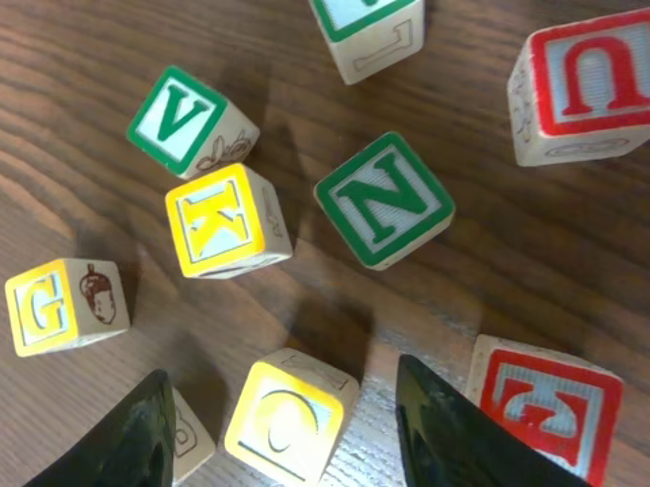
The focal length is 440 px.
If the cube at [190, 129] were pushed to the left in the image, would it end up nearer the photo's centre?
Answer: no
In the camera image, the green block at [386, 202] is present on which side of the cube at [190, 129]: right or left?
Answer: right
